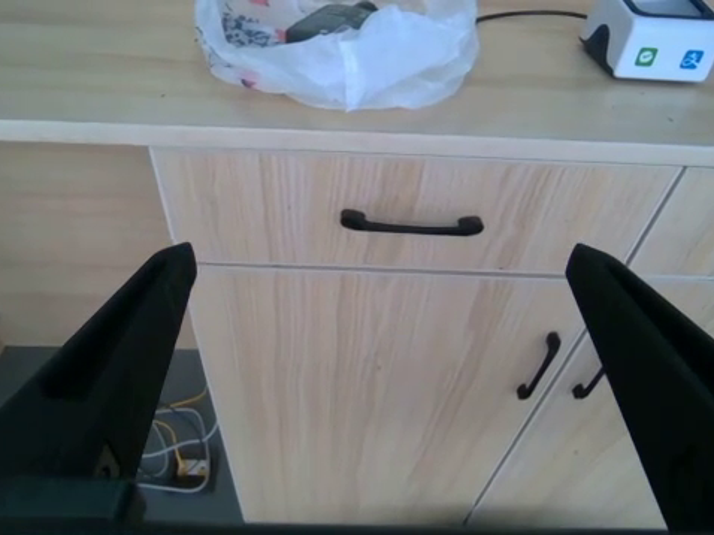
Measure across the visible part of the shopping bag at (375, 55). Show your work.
True span: about 24.1 cm
Endpoints: (205, 55), (477, 55)
Span in the image = 477 - 205 = 272 px
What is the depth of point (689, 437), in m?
0.083
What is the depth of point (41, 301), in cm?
121.4
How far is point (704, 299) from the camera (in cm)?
54.2
